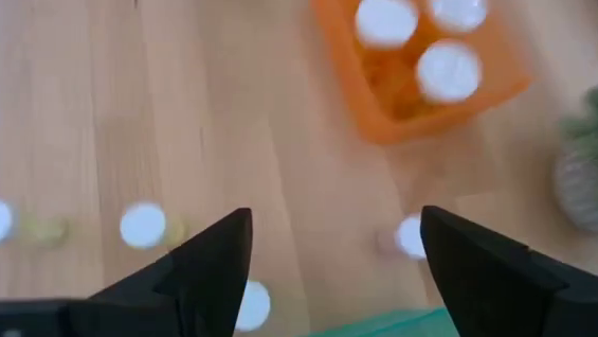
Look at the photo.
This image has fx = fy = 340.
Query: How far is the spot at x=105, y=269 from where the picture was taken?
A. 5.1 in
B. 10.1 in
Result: B.
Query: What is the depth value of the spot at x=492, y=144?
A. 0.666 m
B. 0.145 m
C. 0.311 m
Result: C.
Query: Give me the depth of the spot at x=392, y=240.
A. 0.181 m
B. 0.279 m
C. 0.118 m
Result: B.
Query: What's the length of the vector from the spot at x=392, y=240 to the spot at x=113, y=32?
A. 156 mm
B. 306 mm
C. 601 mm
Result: B.
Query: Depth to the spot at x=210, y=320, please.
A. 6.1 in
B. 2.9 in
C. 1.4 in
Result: B.
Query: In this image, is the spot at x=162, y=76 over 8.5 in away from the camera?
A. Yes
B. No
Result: A.
